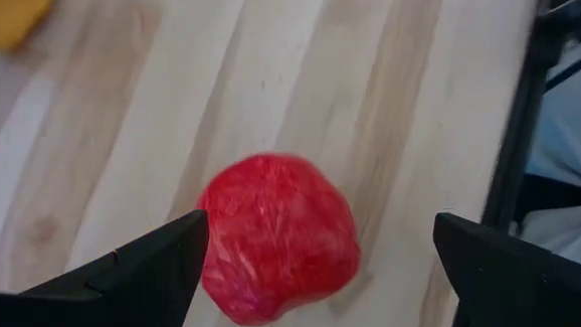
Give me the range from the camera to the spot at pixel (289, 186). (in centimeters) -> 14.1 centimeters
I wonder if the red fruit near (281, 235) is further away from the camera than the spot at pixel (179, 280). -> yes
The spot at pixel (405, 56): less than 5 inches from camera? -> no
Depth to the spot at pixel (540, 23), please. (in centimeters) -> 21.8 centimeters
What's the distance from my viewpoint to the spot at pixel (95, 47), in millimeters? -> 197 millimeters
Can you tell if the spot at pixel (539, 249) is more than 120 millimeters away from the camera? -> no
